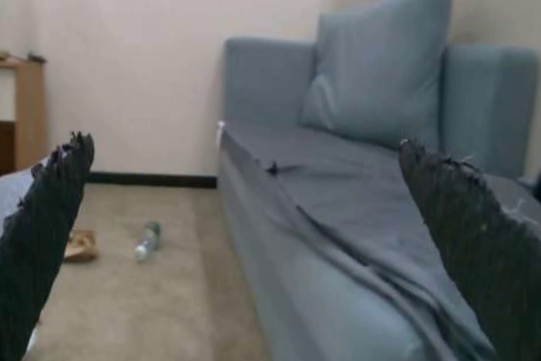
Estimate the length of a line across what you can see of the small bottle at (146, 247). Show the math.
Actual size ~ 13.6 cm
Endpoints: (141, 262), (157, 223)
Size in pixels = sqrt((157 - 141)**2 + (262 - 223)**2) = 42 px
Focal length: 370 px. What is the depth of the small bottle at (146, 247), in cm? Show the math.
Depth = focal length * actual size / size in pixels = 370 * 13.6 / 42 = 119.8 cm
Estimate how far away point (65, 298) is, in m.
0.993
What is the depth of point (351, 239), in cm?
54.6
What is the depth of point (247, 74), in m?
1.730
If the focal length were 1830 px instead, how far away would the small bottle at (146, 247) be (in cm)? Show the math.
Depth = focal length * actual size / size in pixels = 1830 * 13.6 / 42 = 592.6 cm
